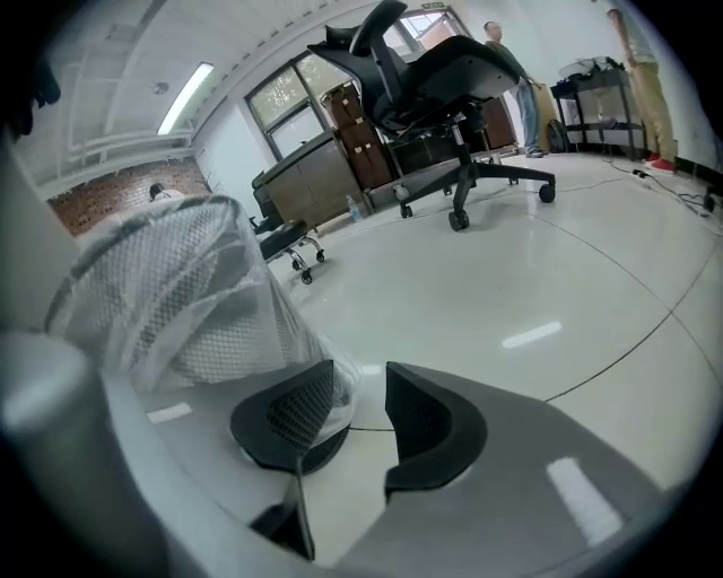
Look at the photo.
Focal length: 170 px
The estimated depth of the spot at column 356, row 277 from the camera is 20.4 inches.
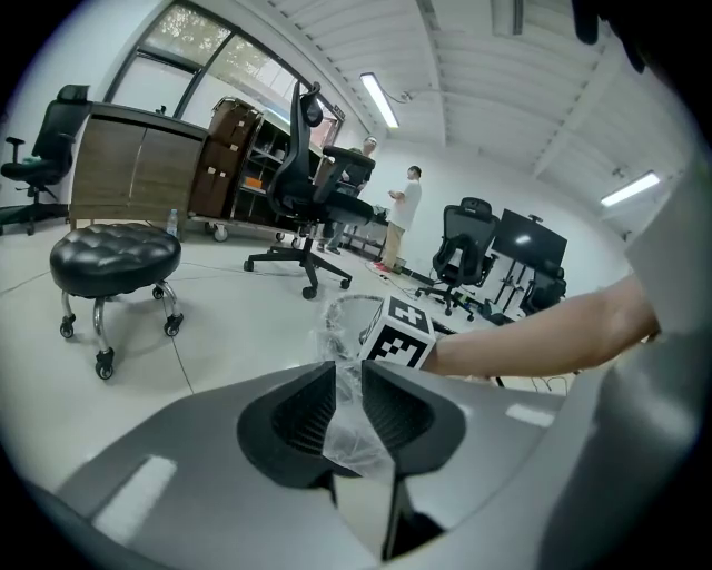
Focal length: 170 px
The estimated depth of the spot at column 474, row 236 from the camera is 50.6 inches.
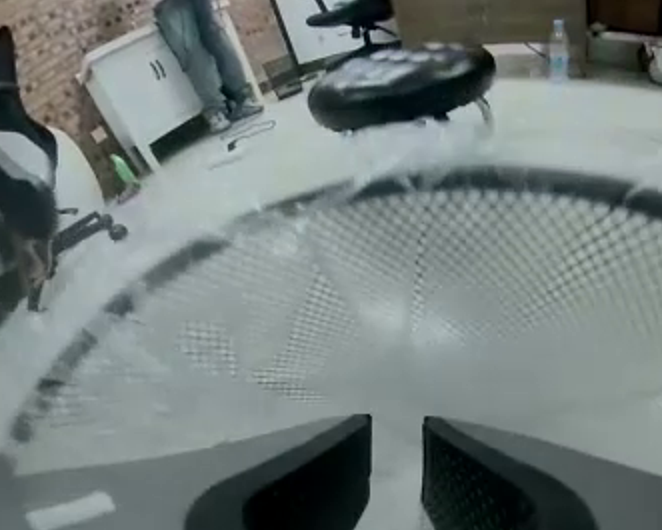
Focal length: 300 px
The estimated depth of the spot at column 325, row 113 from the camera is 18.4 inches.
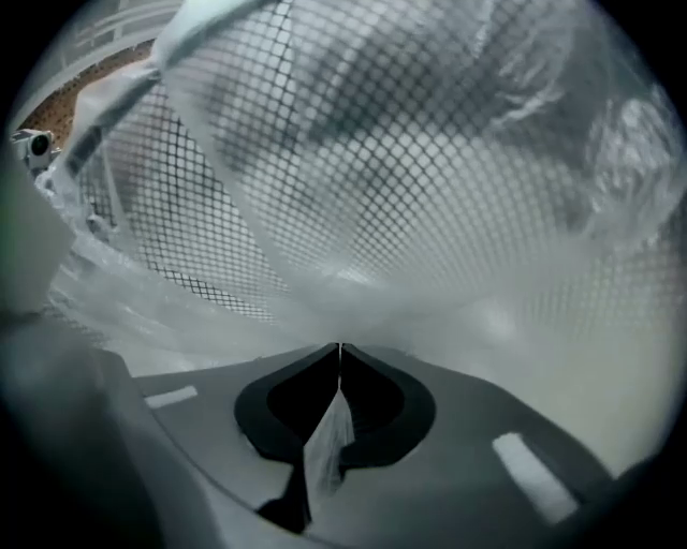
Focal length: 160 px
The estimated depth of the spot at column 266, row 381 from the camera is 2.3 inches.
